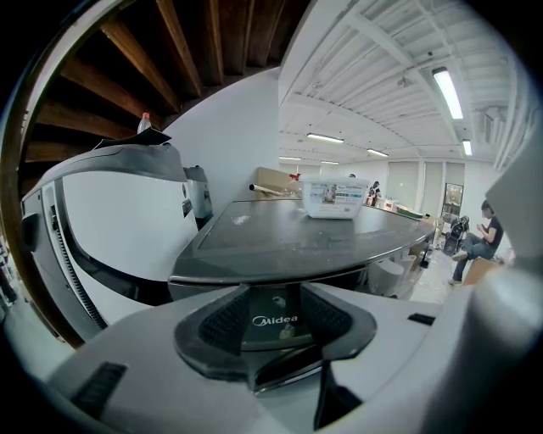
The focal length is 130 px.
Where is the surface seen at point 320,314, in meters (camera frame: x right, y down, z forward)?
(0.034, 0.070, 0.077)

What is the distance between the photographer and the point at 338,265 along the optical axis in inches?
4.65

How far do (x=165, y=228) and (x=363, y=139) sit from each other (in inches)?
196.44

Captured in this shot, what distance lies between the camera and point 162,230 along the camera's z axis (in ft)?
0.88

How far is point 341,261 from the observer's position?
12.5 cm

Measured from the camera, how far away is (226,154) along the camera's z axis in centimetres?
129.6

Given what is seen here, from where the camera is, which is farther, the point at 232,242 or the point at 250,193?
the point at 250,193

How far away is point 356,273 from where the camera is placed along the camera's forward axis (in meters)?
0.12

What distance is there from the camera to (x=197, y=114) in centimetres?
105.0

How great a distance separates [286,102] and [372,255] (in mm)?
3003

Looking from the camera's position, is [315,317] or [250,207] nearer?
[315,317]

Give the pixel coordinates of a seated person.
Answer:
[479, 242]

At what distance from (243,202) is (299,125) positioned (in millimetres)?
3505

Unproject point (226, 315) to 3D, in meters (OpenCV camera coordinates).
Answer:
(-0.033, 0.068, 0.074)

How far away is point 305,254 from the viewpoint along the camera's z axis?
142 mm

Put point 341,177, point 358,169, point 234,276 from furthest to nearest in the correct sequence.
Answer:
point 358,169 > point 341,177 > point 234,276

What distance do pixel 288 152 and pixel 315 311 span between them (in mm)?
5158

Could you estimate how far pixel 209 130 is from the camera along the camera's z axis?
1.16m
